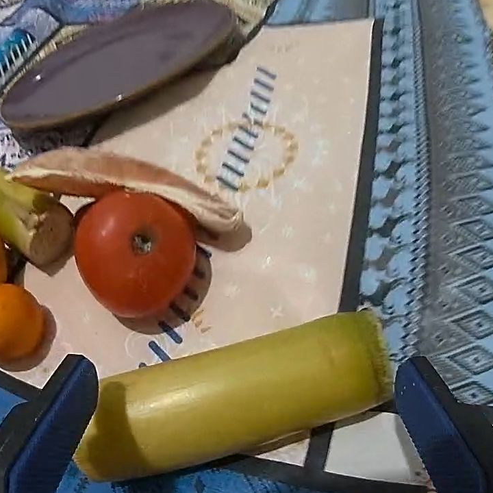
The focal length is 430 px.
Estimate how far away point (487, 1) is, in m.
0.261
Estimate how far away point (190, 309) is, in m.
0.171
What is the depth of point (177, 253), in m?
0.155
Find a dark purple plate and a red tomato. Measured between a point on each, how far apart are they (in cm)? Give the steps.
Dark purple plate: pixel (113, 63), depth ~ 29.9 cm
Red tomato: pixel (132, 242), depth ~ 14.7 cm
Offset across the image ~ 15.9 cm
Depth offset = 29.9 - 14.7 = 15.2 cm
Distance = sqrt(offset across the image**2 + depth offset**2) = sqrt(15.9**2 + 15.2**2) = 22.0 cm
